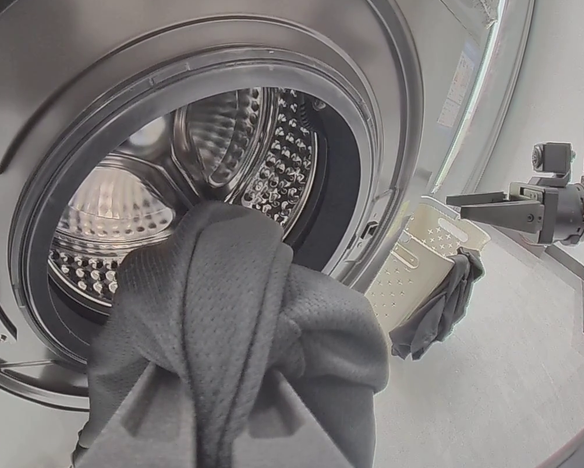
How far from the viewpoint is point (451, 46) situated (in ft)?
0.868

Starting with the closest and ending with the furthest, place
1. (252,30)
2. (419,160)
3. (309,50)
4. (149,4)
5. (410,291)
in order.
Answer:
(149,4)
(252,30)
(309,50)
(419,160)
(410,291)

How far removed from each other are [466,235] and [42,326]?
1.069m

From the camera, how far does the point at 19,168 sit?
102mm

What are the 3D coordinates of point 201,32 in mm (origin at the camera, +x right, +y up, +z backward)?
(-40, 98, -122)

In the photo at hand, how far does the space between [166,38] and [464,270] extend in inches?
30.20

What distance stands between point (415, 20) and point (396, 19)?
2.6cm

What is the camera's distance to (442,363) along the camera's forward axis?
0.917 m

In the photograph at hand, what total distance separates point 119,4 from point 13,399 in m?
0.322

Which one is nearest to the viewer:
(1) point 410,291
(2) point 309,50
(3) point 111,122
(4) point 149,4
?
(4) point 149,4

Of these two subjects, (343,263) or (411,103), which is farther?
(343,263)

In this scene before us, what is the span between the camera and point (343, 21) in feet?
0.567

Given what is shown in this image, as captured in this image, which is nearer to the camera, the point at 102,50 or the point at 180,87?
the point at 102,50

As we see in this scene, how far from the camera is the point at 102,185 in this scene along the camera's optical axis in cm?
41.1

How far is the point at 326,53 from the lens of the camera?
0.182 meters

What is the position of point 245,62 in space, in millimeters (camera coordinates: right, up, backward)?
(-22, 91, -144)

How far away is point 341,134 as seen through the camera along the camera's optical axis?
0.869 feet

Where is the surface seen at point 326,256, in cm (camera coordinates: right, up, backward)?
(4.0, -2.6, -36.2)

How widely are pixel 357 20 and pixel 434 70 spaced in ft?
0.420

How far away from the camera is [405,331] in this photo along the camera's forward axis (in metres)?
0.733

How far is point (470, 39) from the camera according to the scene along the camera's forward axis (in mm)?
288

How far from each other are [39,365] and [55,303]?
0.194 ft
